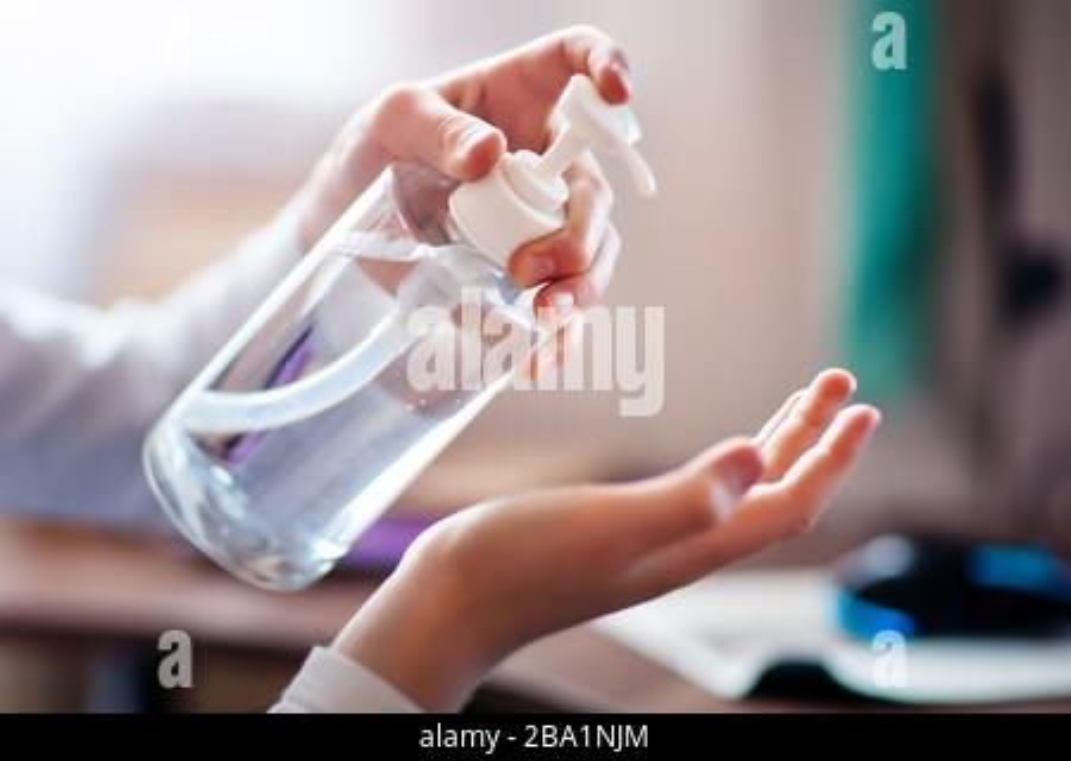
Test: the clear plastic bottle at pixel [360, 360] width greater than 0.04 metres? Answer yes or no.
Yes
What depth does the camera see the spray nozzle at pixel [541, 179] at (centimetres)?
Looks like 63.3 centimetres.
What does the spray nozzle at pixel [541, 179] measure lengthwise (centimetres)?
Roughly 6.0 centimetres at its longest.
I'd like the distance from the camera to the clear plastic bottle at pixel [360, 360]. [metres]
Around 0.705 metres.
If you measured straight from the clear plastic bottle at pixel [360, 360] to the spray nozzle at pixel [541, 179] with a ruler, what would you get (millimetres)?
Estimated: 106 millimetres.
